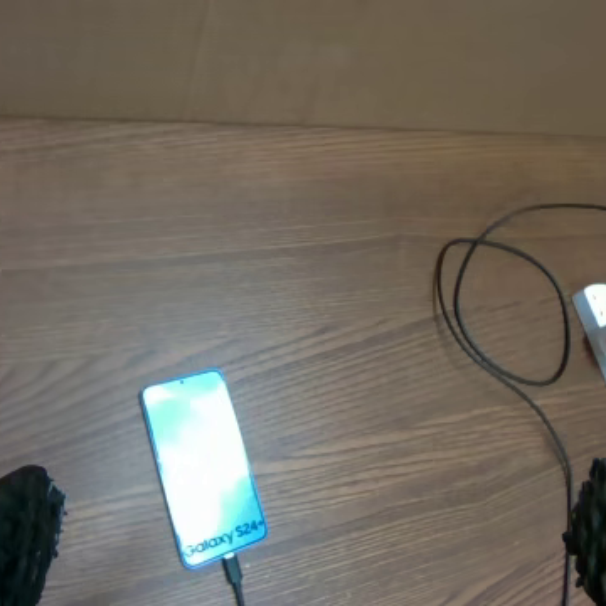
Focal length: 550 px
Prompt: Does the phone lie left or right of the jaws?
Response: Left

Prompt: How far ahead of the fingertips, along the gripper's axis, is the phone?
Response: 0.298 m

